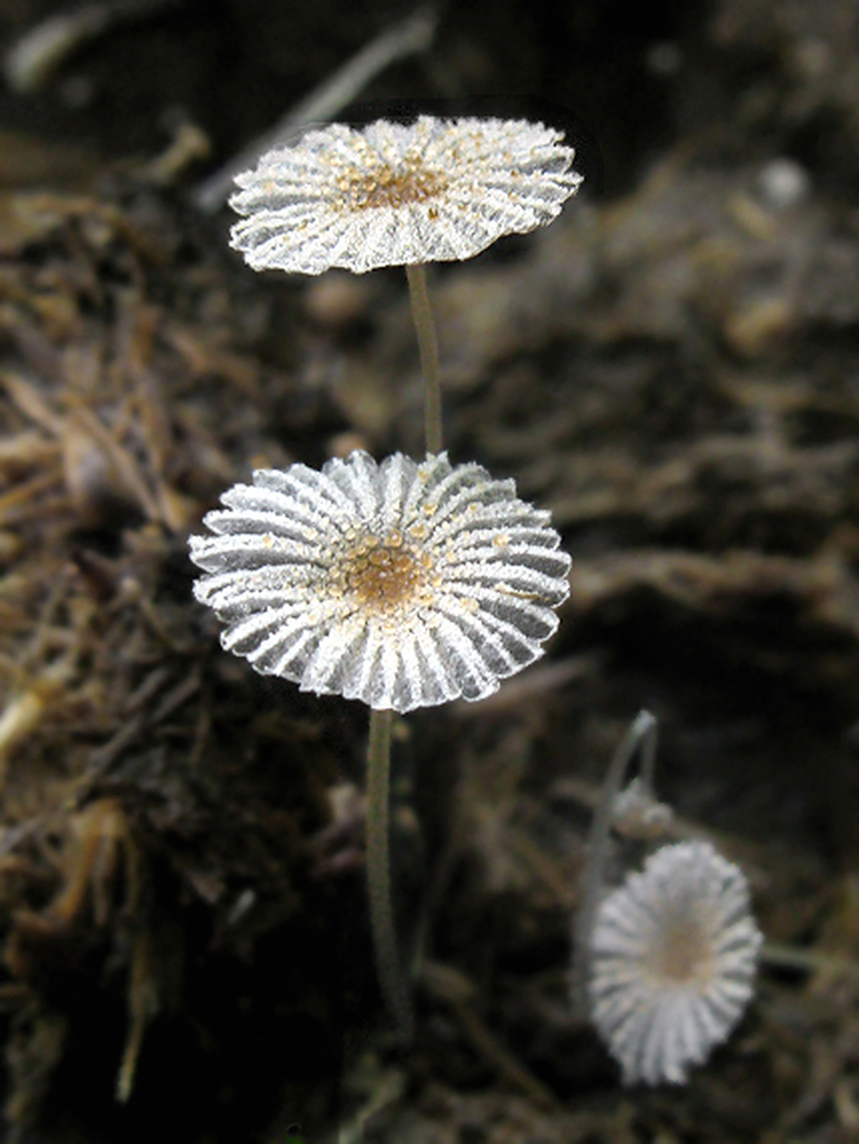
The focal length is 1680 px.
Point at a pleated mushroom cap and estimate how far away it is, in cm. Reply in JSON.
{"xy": [384, 577], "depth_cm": 7.5}
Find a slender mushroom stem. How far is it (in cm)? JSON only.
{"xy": [382, 872], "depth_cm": 8.8}
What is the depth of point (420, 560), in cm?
7.5
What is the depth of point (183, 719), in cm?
9.1
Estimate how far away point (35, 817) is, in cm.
9.1
